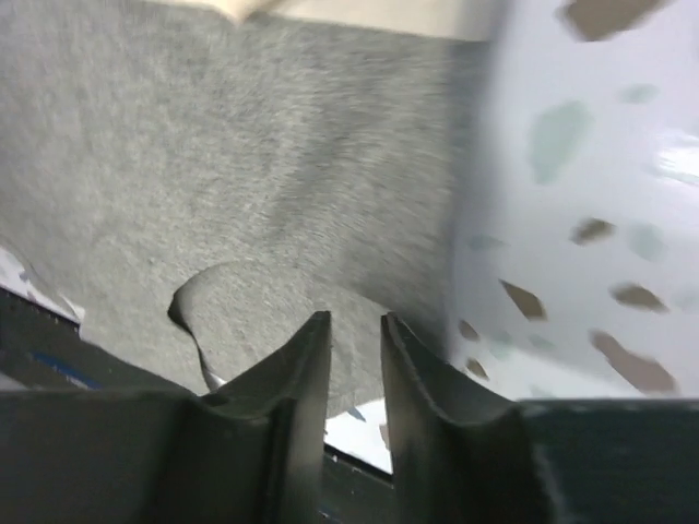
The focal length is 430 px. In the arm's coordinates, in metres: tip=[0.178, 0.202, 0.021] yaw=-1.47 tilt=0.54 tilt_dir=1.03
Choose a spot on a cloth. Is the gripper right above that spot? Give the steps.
Cloth: pixel (265, 164)
Spot straight below the gripper: (374, 293)
Gap right in the picture ≈ -0.042 m
Gap up in the picture ≈ 0.044 m
Picture right, in the arm's axes = (cos(yaw), sin(yaw)) = (cos(-1.47), sin(-1.47)) = (0.101, -0.995)
Picture up, in the arm's axes = (-sin(yaw), cos(yaw)) = (0.995, 0.101)
Move = gap right × picture right + gap up × picture up = -0.042 × (0.101, -0.995) + 0.044 × (0.995, 0.101) = (0.040, 0.046) m
Target = tip + move = (0.178, 0.202) + (0.040, 0.046) = (0.218, 0.248) m
Length of the move = √(0.040² + 0.046²) = 0.061 m
Lined up (within 0.02 m)? 0.061 ≥ 0.02, so no
